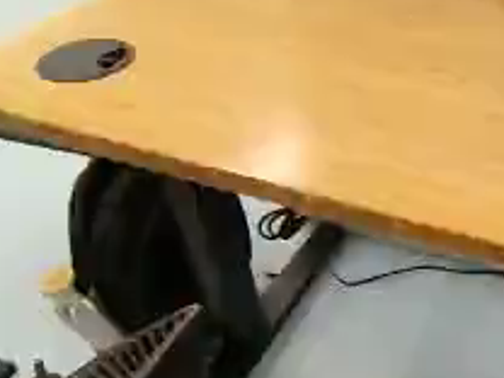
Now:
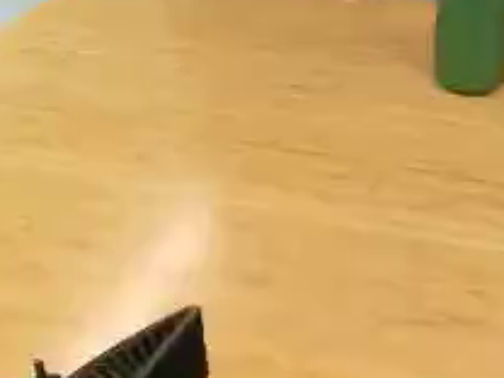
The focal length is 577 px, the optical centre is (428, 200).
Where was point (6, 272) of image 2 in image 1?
[202, 107]
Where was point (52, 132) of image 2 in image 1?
[220, 28]
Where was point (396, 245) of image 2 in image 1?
[481, 114]
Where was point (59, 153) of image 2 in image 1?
[227, 41]
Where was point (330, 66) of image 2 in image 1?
out of view
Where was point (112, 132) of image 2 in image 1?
[264, 30]
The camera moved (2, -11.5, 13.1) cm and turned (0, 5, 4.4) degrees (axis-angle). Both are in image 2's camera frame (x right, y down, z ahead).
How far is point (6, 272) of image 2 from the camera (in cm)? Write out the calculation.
Match in image 1: (202, 107)
Lens distortion: small
With the camera's turn undone = (202, 107) rotated by (0, -5, -4.4) degrees = (135, 124)
Shift in y = 124 - 272 = -148 px
Pixels from centre = 124 - 200 = -76 px
Depth = (focal length * move down - pixels from centre * move ahead) / shift = (577 * (-11.5) - (-76) * 13.1) / (-148) = (-6635.5 - (-995.6)) / (-148) = -5639.9 / (-148) = 38.1 cm
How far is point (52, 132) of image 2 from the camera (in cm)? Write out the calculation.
Match in image 1: (220, 28)
Lens distortion: small
With the camera's turn undone = (220, 28) rotated by (0, -5, -4.4) degrees = (148, 41)
Shift in x = 148 - 52 = 96 px
Pixels from centre = 148 - 428 = -280 px
Depth = (focal length * move right - pixels from centre * move ahead) / shift = (577 * 2 - (-280) * 13.1) / 96 = (1154 - (-3668)) / 96 = 4822 / 96 = 50.2 cm
